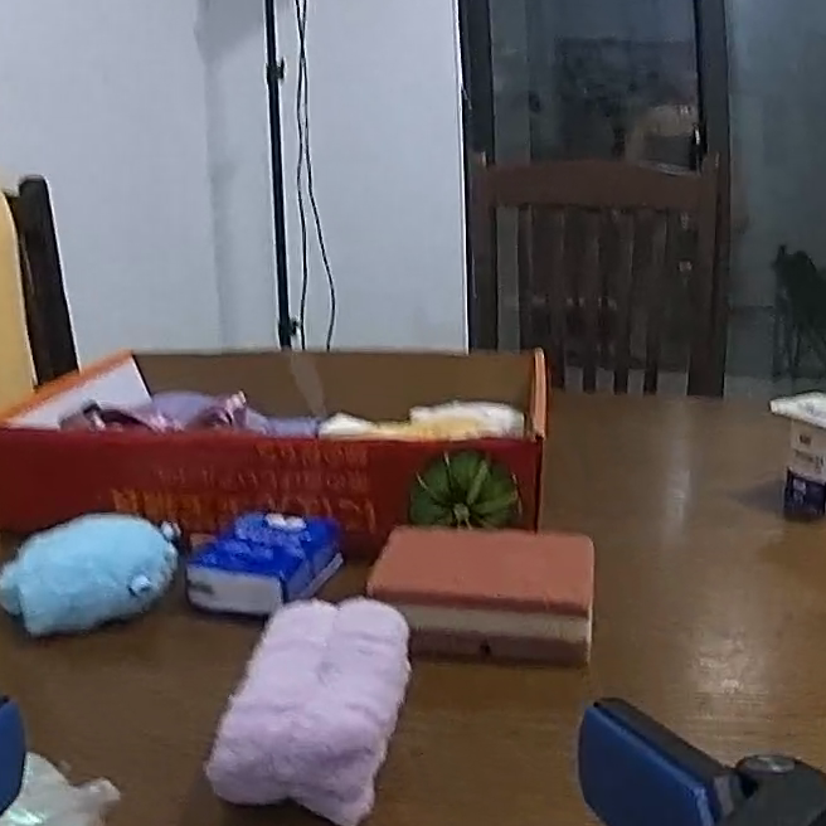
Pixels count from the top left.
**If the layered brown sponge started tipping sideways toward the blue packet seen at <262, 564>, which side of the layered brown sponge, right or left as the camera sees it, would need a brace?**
left

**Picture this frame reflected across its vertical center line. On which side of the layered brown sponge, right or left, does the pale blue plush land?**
right

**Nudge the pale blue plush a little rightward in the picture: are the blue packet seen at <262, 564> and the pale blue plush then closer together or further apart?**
closer together

